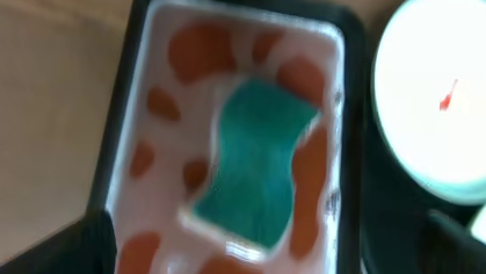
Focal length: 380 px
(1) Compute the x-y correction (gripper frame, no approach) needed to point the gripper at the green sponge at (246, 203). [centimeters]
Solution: 1.4 centimeters to the left, then 11.0 centimeters down
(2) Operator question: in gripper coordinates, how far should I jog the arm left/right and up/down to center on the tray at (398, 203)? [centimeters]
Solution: 11.1 centimeters to the right, then 14.7 centimeters down
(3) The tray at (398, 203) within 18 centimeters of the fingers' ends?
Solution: no
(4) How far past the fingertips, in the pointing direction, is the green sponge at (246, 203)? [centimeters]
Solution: approx. 13.3 centimeters
